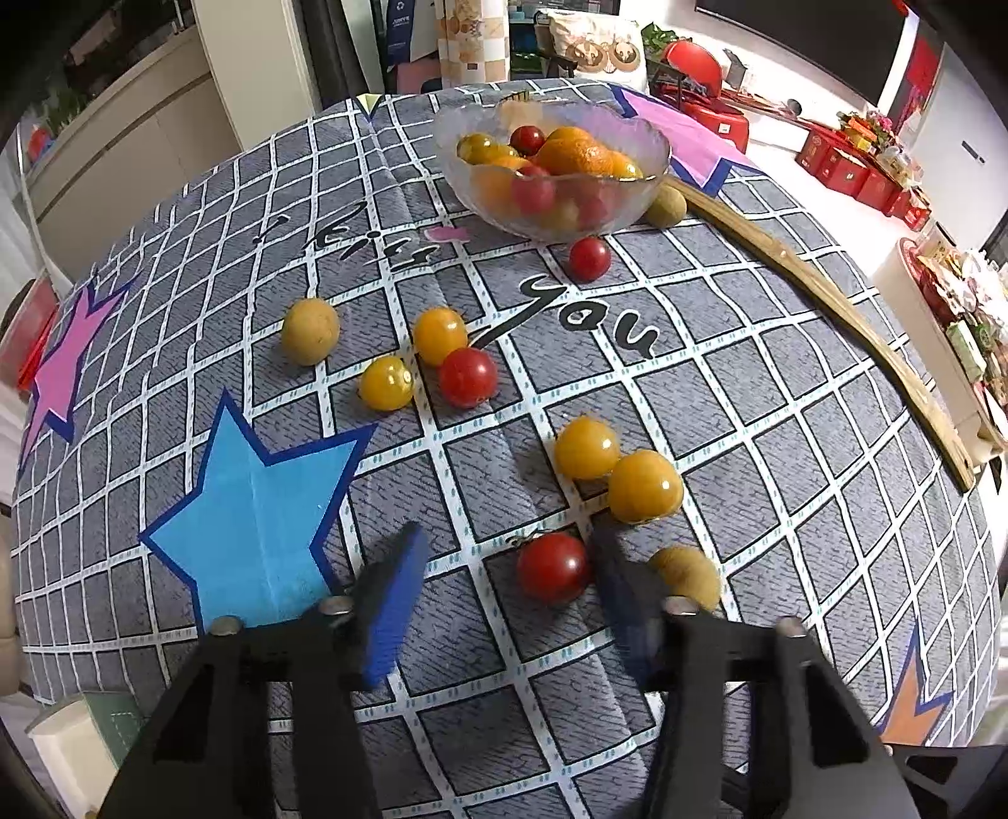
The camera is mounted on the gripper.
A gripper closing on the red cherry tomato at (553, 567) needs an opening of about 2.1 cm.
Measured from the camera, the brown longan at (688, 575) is 9.8 cm away.
